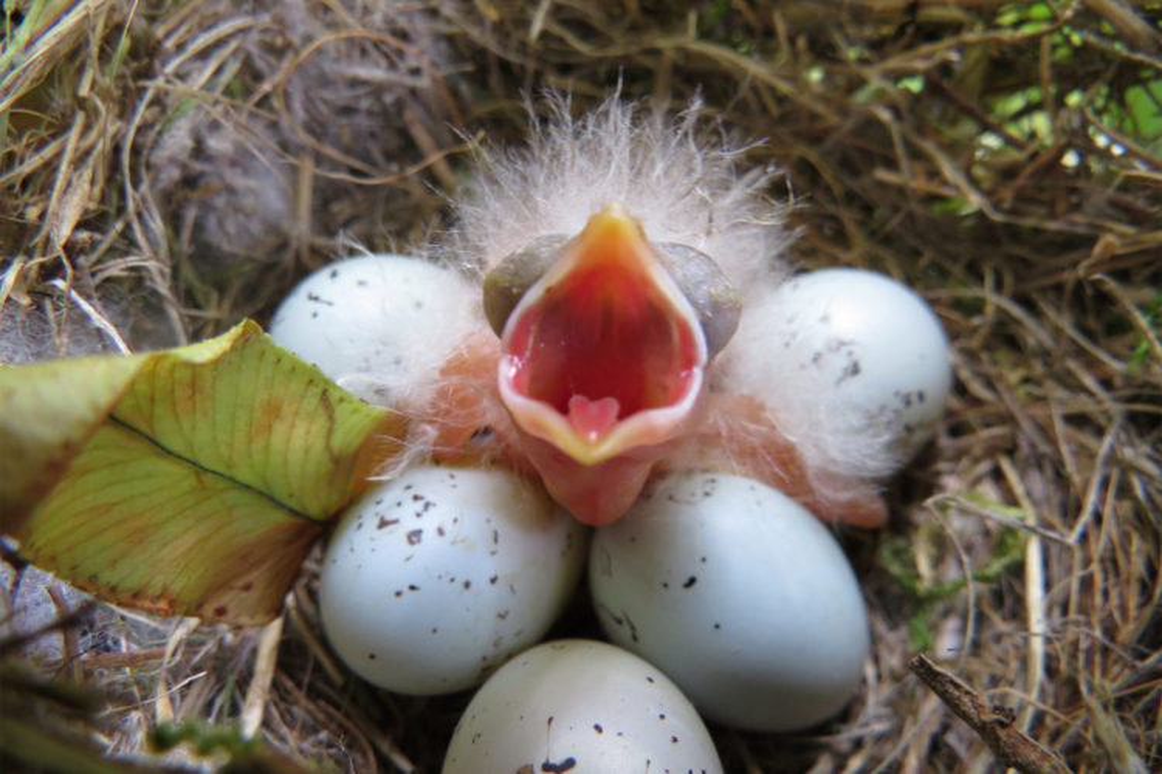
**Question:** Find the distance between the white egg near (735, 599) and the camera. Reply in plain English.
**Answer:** In this image, the depth of the white egg near (735, 599) is roughly 6 cm.

